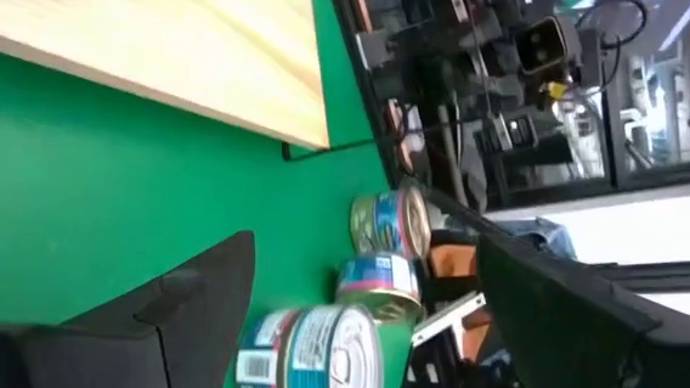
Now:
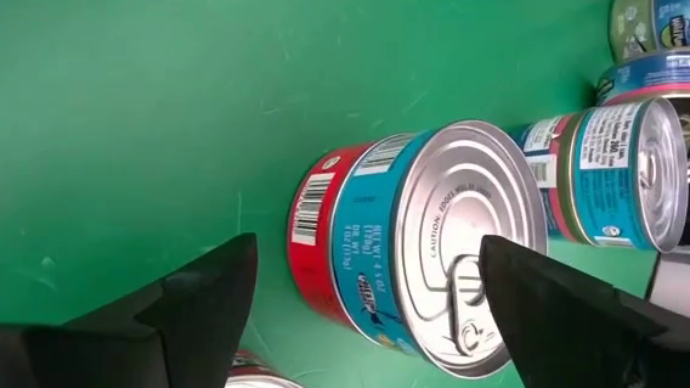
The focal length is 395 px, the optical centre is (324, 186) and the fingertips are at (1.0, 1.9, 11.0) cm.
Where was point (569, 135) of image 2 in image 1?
[288, 334]
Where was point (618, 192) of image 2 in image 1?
out of view
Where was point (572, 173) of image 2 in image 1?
[287, 371]
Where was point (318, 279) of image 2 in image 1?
out of view
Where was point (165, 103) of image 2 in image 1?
out of view
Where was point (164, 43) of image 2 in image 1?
out of view
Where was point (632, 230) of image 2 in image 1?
out of view
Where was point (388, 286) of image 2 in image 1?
out of view
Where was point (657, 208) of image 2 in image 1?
out of view
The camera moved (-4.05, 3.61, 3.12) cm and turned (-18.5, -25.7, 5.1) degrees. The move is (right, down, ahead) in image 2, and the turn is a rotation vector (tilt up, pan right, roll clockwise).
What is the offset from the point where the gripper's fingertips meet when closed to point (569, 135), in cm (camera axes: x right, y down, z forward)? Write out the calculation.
Same point in image 1: (288, 334)
Lens distortion: small
Without the rotation = (288, 334) rotated by (18.5, 25.7, -5.1) degrees = (477, 198)
Parallax in x = 477 - 569 = -92 px
Pixels from centre = 477 - 324 = 153 px
Depth = (focal length · move right - pixels from centre · move ahead) / parallax = (395 · (-4.05) - 153 · 3.12) / (-92) = (-1599.75 - 477.36) / (-92) = -2077.11 / (-92) = 22.6 cm
Right of the camera ≈ 14.2 cm
Down from the camera ≈ -2.9 cm
From the fingertips = (right, down, depth) - fingertips = (14.2, -2.9, 22.6) - (1.0, 1.9, 11.0) = (13.2, -4.8, 11.6) cm
Between the fingers? no
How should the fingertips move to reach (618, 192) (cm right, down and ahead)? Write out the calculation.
Same point in image 1: out of view, so can't triangulate
Depth by eye ≈ 19.8 cm
Right of the camera ≈ 15.0 cm
Down from the camera ≈ 0.3 cm
From the fingertips = (right, down, depth) - fingertips = (15.0, 0.3, 19.8) - (1.0, 1.9, 11.0) = (14.0, -1.6, 8.8) cm
Between the fingers? no
